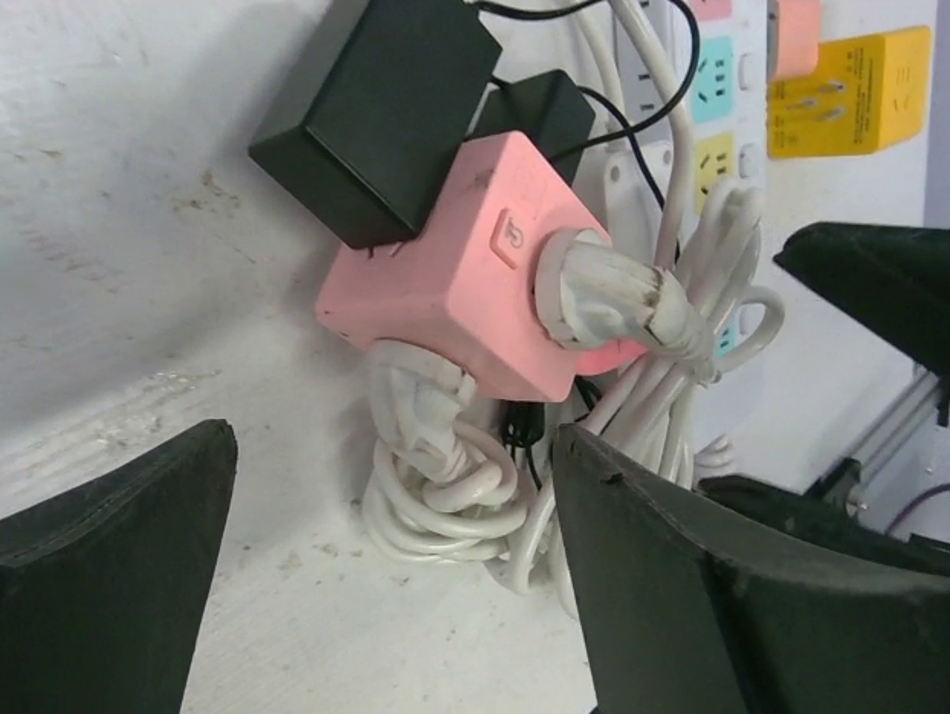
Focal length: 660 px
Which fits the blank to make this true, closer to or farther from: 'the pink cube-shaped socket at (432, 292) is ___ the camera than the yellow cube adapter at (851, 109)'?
Closer to
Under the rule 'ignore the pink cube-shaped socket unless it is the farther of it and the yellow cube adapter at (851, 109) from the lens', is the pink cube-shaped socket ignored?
Yes
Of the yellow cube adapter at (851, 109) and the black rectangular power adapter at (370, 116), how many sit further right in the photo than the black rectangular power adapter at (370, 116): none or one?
One
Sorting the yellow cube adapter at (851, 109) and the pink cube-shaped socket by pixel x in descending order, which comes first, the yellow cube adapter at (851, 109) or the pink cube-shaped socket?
The yellow cube adapter
